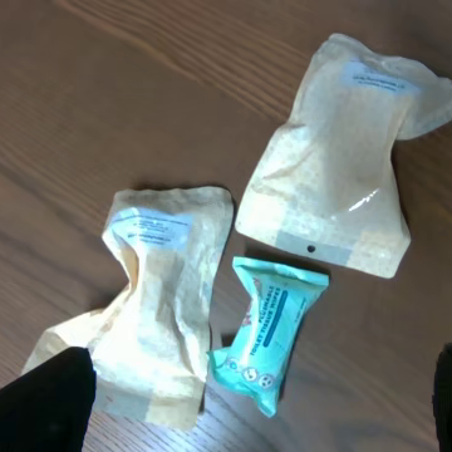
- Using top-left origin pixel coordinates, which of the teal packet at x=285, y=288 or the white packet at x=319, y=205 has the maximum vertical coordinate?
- The teal packet
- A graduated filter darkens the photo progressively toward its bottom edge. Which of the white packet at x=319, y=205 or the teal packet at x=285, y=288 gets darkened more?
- The teal packet
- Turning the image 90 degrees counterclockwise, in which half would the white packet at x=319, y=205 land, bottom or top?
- Top
